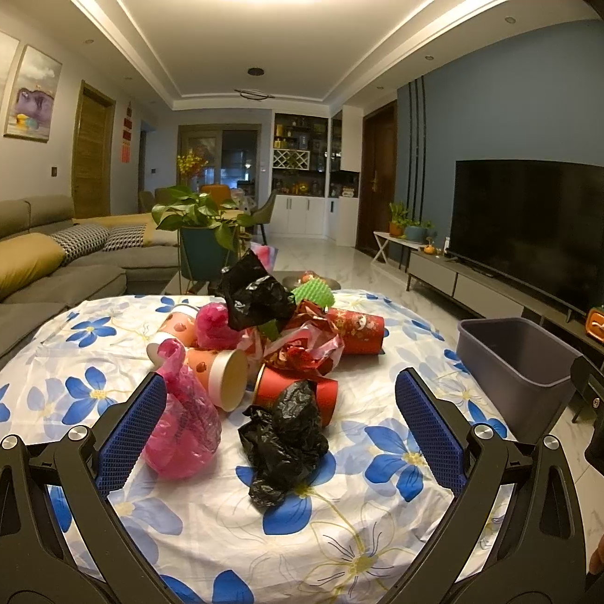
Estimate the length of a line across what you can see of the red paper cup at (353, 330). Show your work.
Physical span: about 5.8 cm
Edge pixels: (350, 354), (357, 312)
Apparent span = sqrt((357 - 350)^2 + (354 - 312)^2) = 43 px
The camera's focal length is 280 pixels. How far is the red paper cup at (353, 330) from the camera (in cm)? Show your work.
Distance from the camera = focal length * physical span / apparent span = 280 * 5.8 / 43 = 37.8 cm
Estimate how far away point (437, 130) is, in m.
2.239
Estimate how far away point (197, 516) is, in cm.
17.7
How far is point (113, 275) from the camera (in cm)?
140.4
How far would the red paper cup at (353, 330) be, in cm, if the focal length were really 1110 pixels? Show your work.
Distance from the camera = focal length * physical span / apparent span = 1110 * 5.8 / 43 = 149.7 cm
